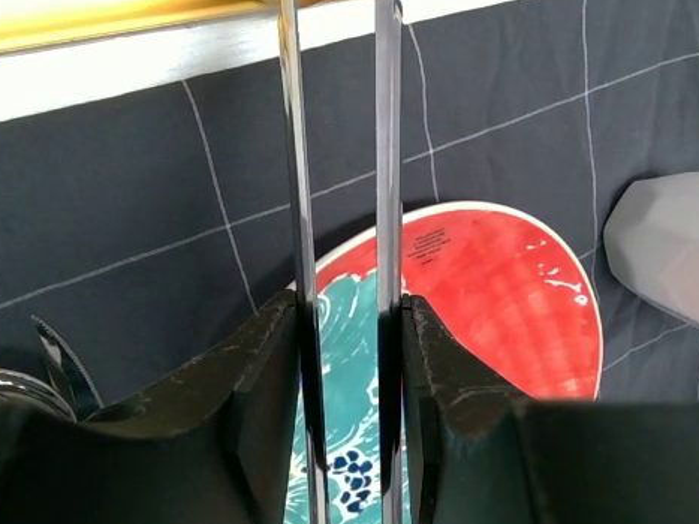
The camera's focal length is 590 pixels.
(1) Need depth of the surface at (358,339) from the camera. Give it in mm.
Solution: 264 mm.
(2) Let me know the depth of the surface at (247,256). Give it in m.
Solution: 0.239 m.
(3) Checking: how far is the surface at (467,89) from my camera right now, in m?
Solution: 0.260 m.
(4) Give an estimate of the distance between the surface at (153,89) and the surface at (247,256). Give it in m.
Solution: 0.073 m.
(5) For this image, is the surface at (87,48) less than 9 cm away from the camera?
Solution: No.
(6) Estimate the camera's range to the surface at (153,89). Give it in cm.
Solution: 20.4 cm.
